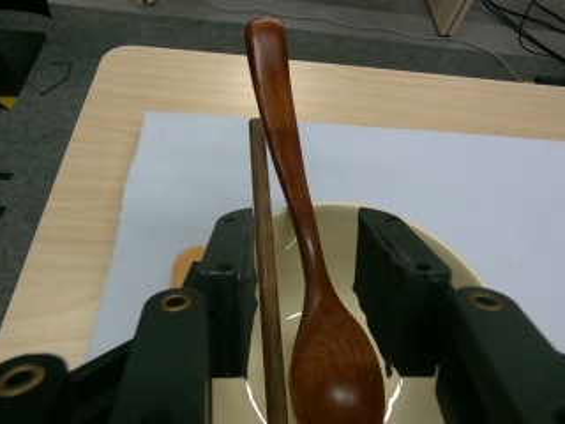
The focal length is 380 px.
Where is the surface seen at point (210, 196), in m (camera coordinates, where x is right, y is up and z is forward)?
(-0.045, 0.009, 0.239)

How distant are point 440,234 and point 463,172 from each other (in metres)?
0.060

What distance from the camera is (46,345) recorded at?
0.199 m

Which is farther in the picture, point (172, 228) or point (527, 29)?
point (527, 29)

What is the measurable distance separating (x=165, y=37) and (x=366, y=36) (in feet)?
2.543

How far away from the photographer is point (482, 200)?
0.869 ft

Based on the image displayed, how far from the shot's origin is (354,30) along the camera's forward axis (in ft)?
5.030

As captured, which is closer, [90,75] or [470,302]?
[470,302]

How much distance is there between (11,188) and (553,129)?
1.109 meters

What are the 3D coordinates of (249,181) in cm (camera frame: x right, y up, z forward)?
(-2.1, 2.0, 24.9)

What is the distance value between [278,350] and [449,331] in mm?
43

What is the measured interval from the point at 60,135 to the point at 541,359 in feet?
4.016

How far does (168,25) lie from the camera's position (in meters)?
1.389

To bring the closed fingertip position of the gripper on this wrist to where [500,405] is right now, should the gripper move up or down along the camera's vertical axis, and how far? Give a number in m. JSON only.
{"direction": "down", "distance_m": 0.018}

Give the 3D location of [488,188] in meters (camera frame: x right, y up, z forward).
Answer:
(0.145, 0.017, 0.271)

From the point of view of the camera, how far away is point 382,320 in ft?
0.287

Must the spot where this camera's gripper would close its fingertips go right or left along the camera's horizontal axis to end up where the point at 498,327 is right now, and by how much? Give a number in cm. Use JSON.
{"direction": "right", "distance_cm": 2.8}

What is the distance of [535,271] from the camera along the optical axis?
24.0 cm

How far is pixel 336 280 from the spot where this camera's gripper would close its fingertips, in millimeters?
76

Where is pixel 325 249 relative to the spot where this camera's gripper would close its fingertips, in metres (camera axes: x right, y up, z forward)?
(0.012, -0.010, 0.061)

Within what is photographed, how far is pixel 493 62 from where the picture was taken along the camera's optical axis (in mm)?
1535

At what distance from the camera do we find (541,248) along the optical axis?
0.249m

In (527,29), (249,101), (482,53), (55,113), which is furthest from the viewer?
(527,29)

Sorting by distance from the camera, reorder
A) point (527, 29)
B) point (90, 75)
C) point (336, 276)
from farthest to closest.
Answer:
1. point (527, 29)
2. point (90, 75)
3. point (336, 276)

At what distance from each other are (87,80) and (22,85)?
0.183 metres

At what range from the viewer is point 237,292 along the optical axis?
74mm

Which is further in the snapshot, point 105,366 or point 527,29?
point 527,29
